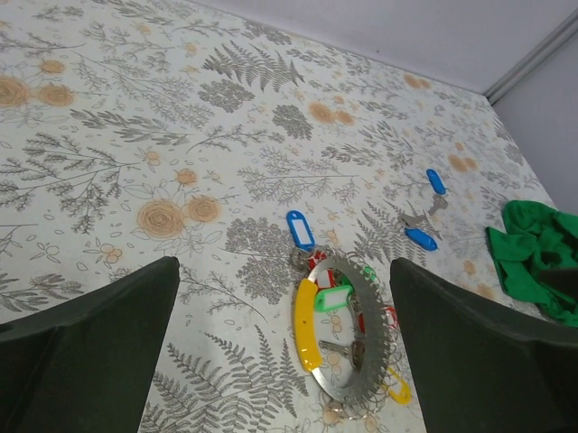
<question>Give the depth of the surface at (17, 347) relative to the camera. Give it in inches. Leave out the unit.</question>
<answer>2.5</answer>
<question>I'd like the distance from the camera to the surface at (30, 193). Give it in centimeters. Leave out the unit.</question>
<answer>27.3</answer>
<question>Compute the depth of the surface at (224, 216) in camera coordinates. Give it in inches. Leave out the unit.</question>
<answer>13.4</answer>
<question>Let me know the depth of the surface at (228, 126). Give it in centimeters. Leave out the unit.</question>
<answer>40.4</answer>
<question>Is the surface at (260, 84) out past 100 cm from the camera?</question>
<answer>no</answer>
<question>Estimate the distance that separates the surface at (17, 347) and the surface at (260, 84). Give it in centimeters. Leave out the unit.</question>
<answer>45.6</answer>
